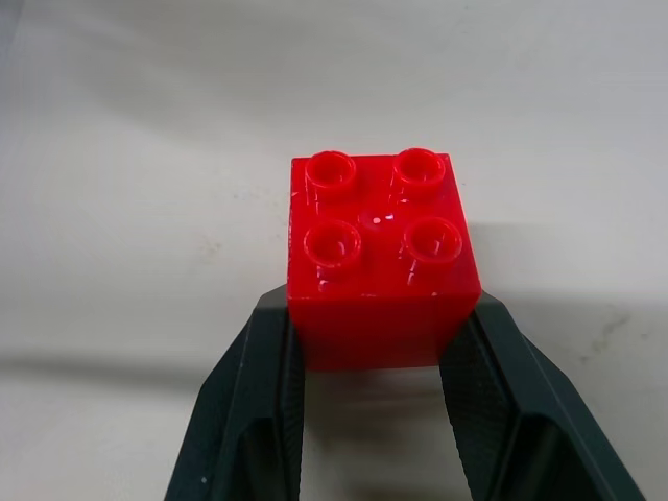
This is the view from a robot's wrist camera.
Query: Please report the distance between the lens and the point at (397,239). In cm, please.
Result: About 7.2cm.
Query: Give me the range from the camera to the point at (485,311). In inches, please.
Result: I'd estimate 2.9in.
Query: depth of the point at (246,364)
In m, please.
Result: Somewhere near 0.065m.
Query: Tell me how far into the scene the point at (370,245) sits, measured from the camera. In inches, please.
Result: The point at (370,245) sits about 2.8in away.
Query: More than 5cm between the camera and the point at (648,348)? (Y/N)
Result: Y
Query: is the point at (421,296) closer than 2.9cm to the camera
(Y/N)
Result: N
